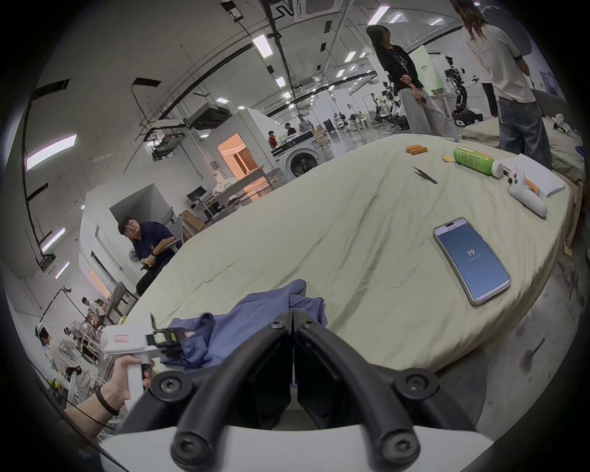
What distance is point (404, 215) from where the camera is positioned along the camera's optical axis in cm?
31.9

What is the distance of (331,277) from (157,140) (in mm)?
7181

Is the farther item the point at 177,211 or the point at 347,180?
the point at 177,211

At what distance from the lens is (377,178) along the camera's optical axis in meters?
0.52

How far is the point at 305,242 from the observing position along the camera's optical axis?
1.436 feet

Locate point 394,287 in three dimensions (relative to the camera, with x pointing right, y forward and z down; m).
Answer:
(0.142, 0.218, 0.073)

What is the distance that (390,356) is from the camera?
0.15 m

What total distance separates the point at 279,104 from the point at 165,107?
201.76 inches

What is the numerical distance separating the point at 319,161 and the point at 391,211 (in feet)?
6.42

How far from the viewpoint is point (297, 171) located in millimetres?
2199

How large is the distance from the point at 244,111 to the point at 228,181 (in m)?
5.31

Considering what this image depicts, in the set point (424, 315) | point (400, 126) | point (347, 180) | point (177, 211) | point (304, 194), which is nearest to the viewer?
point (424, 315)

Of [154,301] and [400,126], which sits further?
[400,126]

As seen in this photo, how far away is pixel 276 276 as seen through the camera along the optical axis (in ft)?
1.26

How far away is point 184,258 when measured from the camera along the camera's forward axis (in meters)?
0.99

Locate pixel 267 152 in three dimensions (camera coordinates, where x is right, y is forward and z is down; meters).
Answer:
(-1.100, 6.410, -3.343)

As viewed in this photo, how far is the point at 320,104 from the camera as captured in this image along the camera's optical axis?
6.41 metres

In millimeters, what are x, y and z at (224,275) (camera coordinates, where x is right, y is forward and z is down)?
(-225, 519, 123)

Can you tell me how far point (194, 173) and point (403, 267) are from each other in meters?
7.73

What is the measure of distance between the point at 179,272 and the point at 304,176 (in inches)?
36.72

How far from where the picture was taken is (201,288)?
1.733 ft

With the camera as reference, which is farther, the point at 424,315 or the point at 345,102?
the point at 345,102

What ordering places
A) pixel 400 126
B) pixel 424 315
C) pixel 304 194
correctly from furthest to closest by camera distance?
1. pixel 400 126
2. pixel 304 194
3. pixel 424 315
